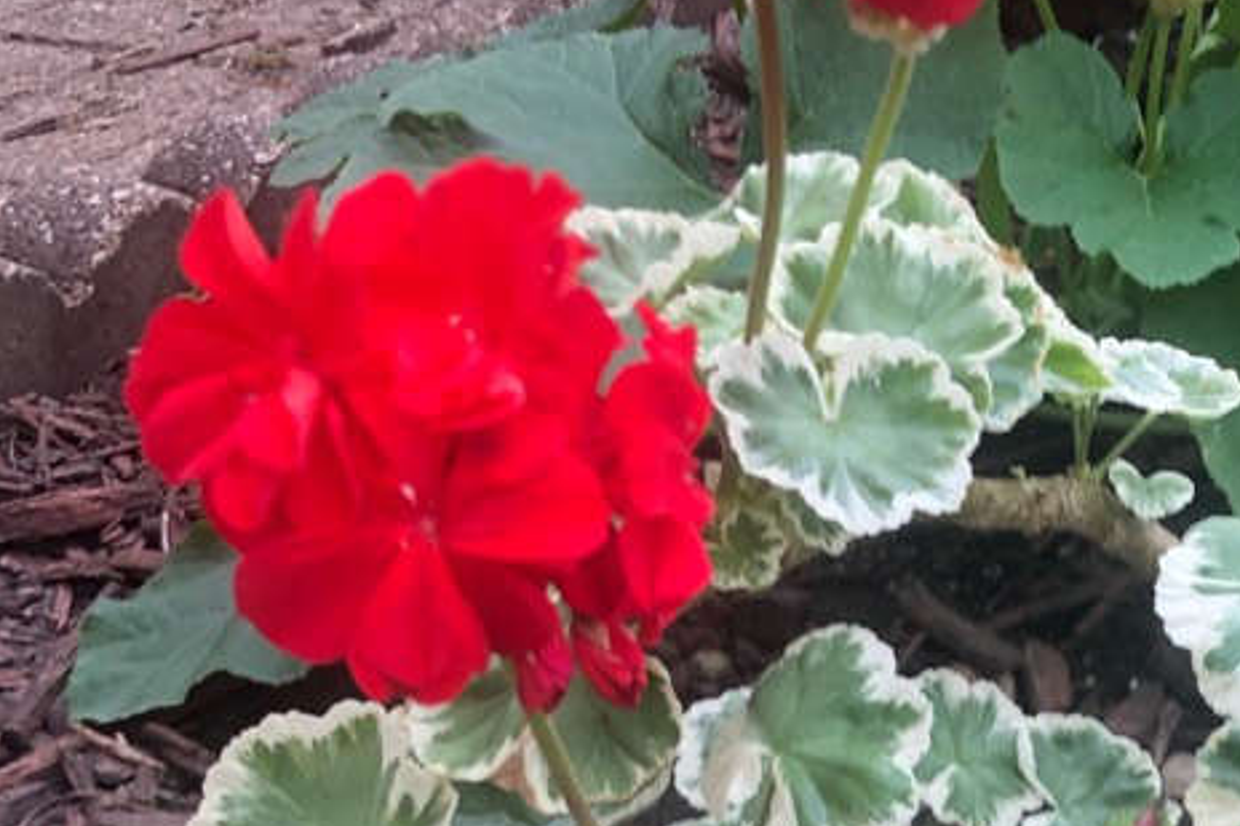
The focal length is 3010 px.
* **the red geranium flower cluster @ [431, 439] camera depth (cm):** 55.1
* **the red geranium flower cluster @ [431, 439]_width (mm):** 99
